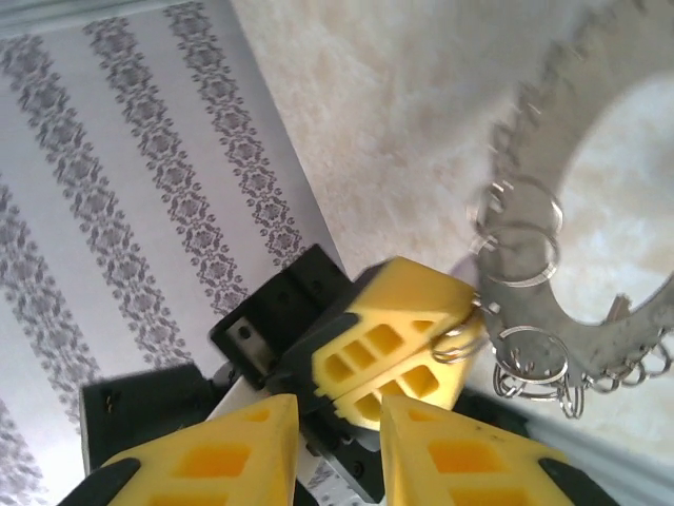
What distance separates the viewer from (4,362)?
2.073 feet

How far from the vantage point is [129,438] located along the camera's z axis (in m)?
0.194

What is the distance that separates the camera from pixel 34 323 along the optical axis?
646 millimetres

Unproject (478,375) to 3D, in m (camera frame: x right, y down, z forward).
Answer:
(0.166, 0.139, 0.485)

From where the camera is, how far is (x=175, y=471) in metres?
0.062

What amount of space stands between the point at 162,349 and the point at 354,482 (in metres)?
0.623

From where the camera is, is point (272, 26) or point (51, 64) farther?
point (51, 64)

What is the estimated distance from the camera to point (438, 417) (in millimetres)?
77

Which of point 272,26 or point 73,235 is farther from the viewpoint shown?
point 73,235

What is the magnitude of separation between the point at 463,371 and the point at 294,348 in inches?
2.41

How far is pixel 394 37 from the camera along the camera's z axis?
0.370 metres

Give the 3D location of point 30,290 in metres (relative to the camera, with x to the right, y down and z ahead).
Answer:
(-0.484, 0.052, 0.645)

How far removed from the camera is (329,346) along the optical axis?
14.9 centimetres

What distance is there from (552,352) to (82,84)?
0.797 metres

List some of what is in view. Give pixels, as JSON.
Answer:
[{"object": "keyring", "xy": [524, 306]}]

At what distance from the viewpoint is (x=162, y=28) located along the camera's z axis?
720 mm

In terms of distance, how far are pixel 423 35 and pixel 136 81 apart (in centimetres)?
56.8

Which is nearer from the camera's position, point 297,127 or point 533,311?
point 533,311
